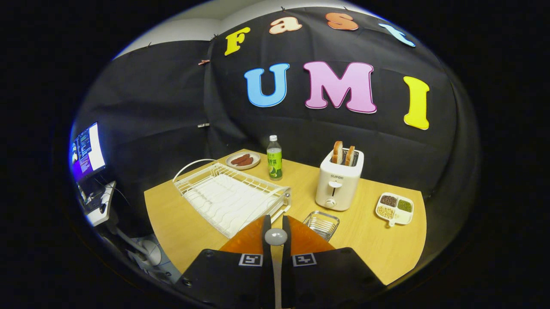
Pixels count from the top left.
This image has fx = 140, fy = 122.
Query: Depth to the dish rack at <232, 198>, please. [cm]
Result: 47.9 centimeters.
Query: Tell me how much more distant the table at <377, 240> is than the spoon at <275, 237>. [cm]
Result: 15.3 centimeters.
Query: The surface at <293, 95> vs the small metal basket at <321, 223>, which is nearer the lens?
Result: The small metal basket at <321, 223>.
Query: how far between the table at <377, 240> and the small metal basket at <321, 223>
[cm]
Result: 19.1 centimeters.
Query: What depth would a depth sensor at the camera report for the surface at <282, 213>? [cm]
Result: 42.0 centimeters.
Query: How far back from the surface at <321, 74> is the surface at <187, 89> along the optical axis? [cm]
Result: 28.9 centimeters.
Query: Okay, how far behind the surface at <295, 238> does the surface at <197, 80> sit? [cm]
Result: 77.1 centimeters.
Query: What is the distance between the camera and the surface at <383, 125>? [cm]
Result: 49.9 centimeters.
